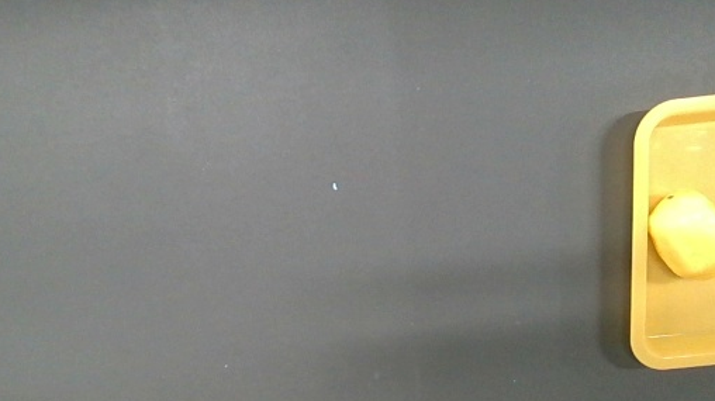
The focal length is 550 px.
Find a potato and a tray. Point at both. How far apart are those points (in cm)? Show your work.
Potato: at (690, 234), depth ≈ 49.8 cm
Tray: at (648, 237), depth ≈ 54.2 cm
Gap across the image ≈ 1.3 cm
Depth gap = 54.2 - 49.8 = 4.4 cm
Total distance = √(gap across the image² + depth gap²) = √(1.3² + 4.4²) = 4.6 cm
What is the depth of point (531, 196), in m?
0.540
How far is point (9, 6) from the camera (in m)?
0.505
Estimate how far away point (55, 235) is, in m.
0.553
